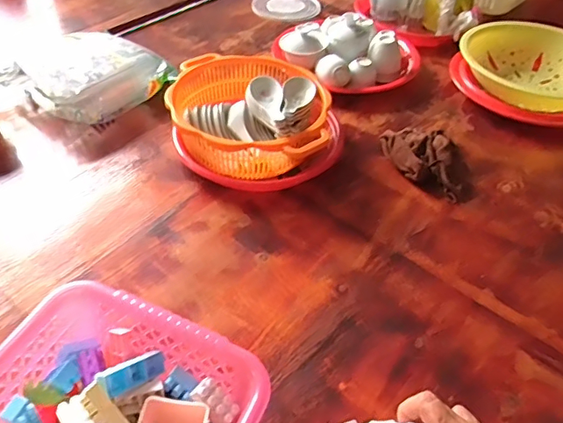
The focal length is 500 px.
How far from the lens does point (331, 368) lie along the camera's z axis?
500mm

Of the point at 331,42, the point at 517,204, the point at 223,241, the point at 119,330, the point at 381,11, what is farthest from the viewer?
the point at 381,11

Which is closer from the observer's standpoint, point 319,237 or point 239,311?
point 239,311

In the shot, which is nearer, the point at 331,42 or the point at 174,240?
the point at 174,240

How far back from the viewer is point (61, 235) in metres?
0.60

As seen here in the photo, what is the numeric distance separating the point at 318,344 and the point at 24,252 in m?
0.35

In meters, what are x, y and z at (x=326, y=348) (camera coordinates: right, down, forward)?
(0.046, 0.138, 0.516)

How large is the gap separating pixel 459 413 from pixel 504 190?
34.2 centimetres

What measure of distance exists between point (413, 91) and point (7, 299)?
2.222 feet

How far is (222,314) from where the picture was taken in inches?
21.14

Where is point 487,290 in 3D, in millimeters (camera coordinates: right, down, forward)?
(232, 88, 572)

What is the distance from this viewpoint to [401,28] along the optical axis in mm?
1001

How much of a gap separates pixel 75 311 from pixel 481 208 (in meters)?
0.50

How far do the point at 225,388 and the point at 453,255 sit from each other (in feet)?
1.04

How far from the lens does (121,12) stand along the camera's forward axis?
38.10 inches

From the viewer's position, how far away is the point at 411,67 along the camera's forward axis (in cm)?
87.5

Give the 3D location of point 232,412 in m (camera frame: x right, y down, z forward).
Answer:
(-0.041, 0.169, 0.432)

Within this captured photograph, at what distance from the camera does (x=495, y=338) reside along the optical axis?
0.53 meters

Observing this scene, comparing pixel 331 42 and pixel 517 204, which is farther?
pixel 331 42

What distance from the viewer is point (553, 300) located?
575mm

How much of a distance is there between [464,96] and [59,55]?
0.66 metres

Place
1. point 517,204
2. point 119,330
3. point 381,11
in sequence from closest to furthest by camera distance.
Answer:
point 119,330 → point 517,204 → point 381,11

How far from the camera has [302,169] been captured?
69.7 cm
